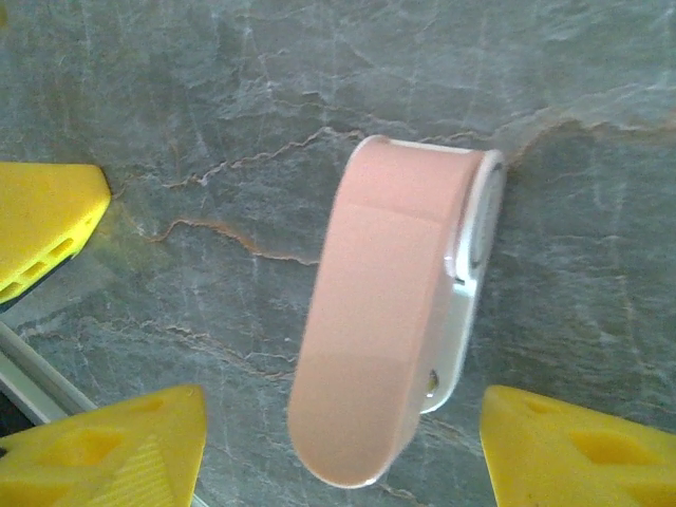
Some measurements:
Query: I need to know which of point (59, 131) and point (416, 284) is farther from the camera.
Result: Point (59, 131).
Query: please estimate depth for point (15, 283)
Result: 154 millimetres.
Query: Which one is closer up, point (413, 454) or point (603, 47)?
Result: Point (603, 47).
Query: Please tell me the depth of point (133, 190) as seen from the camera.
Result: 154 millimetres.
